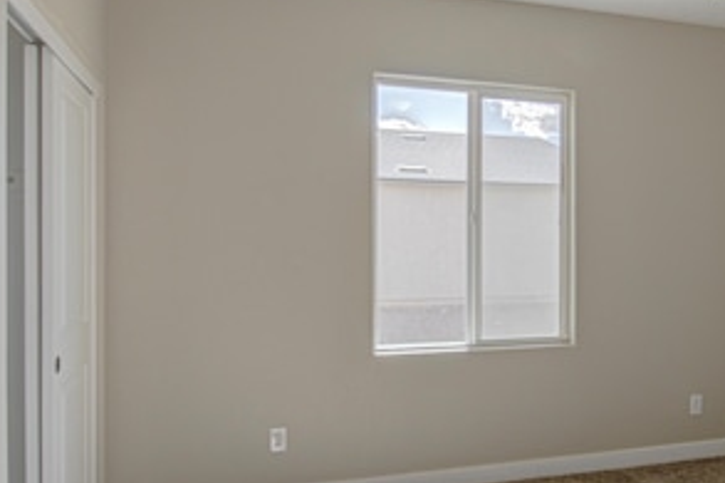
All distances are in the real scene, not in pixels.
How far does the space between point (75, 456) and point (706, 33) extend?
13.8 feet

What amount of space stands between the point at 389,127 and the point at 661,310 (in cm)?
207

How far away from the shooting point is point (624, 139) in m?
4.33

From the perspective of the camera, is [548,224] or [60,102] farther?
[548,224]

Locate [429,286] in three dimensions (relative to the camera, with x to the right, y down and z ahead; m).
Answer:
(0.40, 0.25, 4.18)

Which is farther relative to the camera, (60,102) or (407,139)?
(407,139)

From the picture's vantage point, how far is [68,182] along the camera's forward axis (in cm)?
307

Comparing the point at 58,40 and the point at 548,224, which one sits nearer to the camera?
the point at 58,40

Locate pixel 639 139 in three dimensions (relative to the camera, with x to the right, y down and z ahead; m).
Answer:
(1.76, -0.64, 4.35)

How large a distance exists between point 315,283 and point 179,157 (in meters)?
0.95

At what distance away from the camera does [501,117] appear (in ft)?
13.9

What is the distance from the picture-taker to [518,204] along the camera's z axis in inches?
169

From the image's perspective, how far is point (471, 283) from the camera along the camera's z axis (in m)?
4.23

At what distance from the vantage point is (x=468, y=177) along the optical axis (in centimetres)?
420

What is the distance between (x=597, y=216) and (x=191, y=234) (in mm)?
2340

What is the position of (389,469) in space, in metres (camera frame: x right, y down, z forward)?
(0.18, 1.22, 4.08)

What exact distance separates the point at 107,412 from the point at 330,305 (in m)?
1.16

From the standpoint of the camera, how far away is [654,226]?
4396 millimetres

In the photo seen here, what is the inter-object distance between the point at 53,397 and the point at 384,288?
1775 mm

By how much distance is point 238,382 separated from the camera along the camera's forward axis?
3904 mm

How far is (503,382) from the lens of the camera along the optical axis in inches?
166
